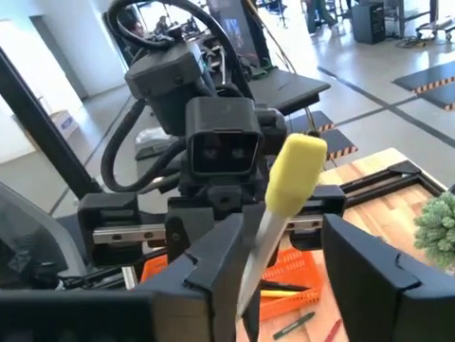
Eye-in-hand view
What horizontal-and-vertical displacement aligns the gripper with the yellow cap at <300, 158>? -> The sideways and vertical offset from the gripper's axis to the yellow cap at <300, 158> is 0.003 m right and 0.028 m up.
